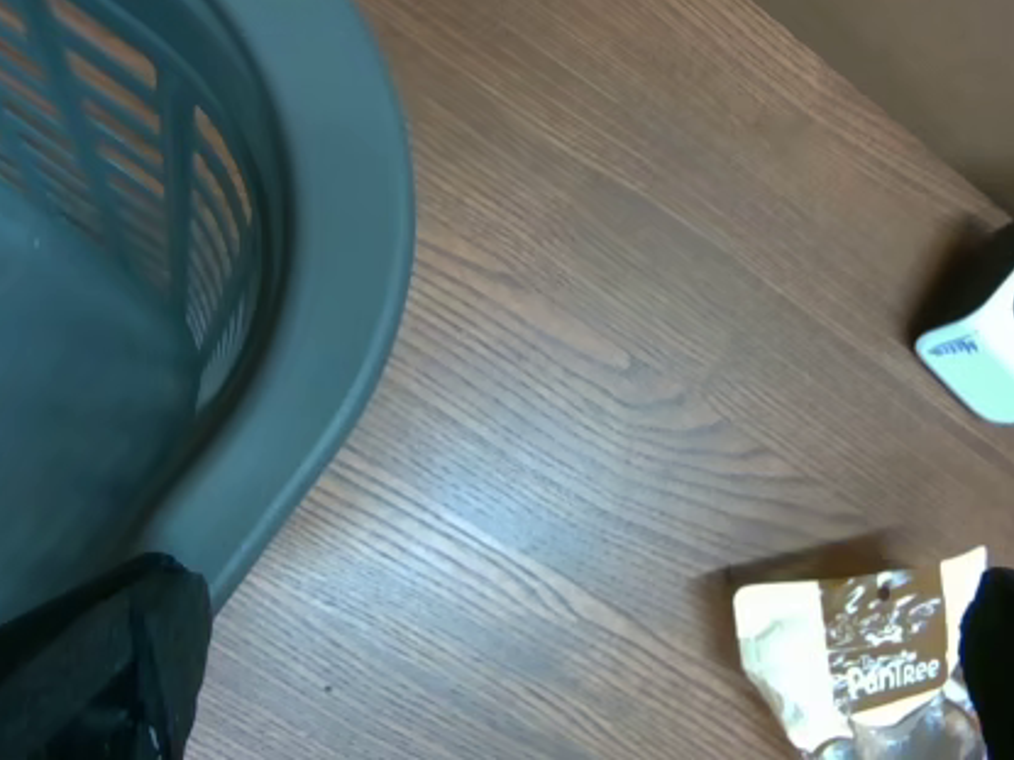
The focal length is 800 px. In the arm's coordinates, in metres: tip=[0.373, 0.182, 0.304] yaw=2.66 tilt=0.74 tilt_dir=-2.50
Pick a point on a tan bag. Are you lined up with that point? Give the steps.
Tan bag: pixel (856, 639)
Going straight down, the gripper lands at: (334, 506)
Offset right in the image ≈ 0.266 m
Offset up in the image ≈ -0.067 m
Image right, in the arm's axes = (cos(yaw), sin(yaw)) = (cos(2.66), sin(2.66)) = (-0.886, 0.463)
Image up, in the arm's axes = (-sin(yaw), cos(yaw)) = (-0.463, -0.886)
Move = offset right × image right + offset up × image up = 0.266 × (-0.886, 0.463) + (-0.067) × (-0.463, -0.886) = (-0.205, 0.183) m
Goal = tip + move = (0.373, 0.182) + (-0.205, 0.183) = (0.168, 0.365) m
Distance to move = √((-0.205)² + 0.183²) = 0.275 m
Lined up (within 0.02 m)? 0.275 ≥ 0.02, so no
